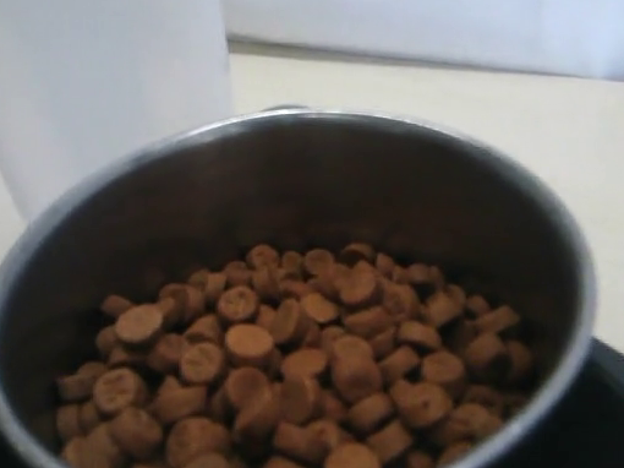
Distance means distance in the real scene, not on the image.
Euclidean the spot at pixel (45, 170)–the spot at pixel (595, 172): 20.7 cm.
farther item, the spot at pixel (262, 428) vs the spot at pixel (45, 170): The spot at pixel (45, 170).
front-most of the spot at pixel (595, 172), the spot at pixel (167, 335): The spot at pixel (167, 335).
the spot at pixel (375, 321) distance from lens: 9.7 cm.
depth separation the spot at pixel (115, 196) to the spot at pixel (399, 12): 29.3 cm.
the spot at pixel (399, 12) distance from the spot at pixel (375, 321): 34.2 cm.
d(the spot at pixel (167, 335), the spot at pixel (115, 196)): 2.6 cm.
